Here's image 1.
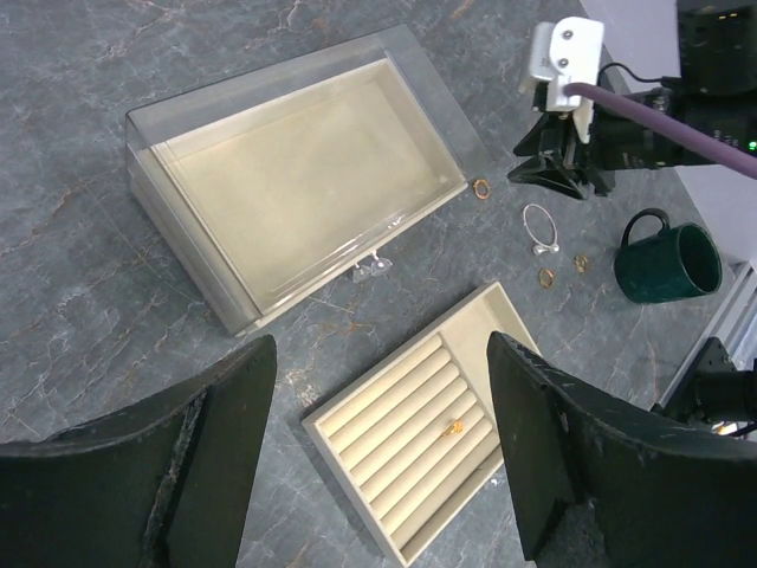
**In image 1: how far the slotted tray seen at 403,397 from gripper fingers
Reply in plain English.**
Distance from the fingertips to the slotted tray seen at 403,397: 25.6 cm.

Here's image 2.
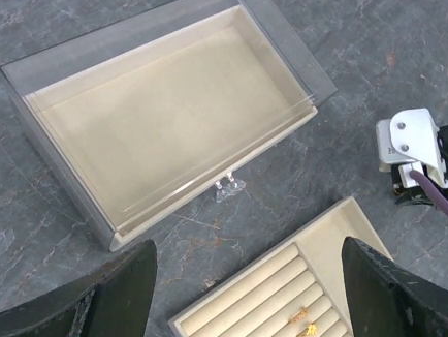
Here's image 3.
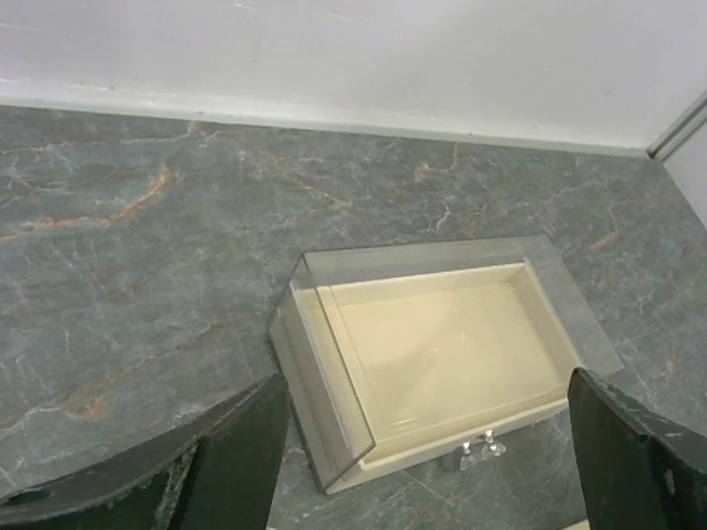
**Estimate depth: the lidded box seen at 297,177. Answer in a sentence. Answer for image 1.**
The image puts the lidded box seen at 297,177 at a depth of 36.1 cm.

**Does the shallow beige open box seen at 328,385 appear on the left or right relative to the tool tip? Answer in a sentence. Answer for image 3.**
For alignment with the shallow beige open box seen at 328,385, the direction of travel is left.

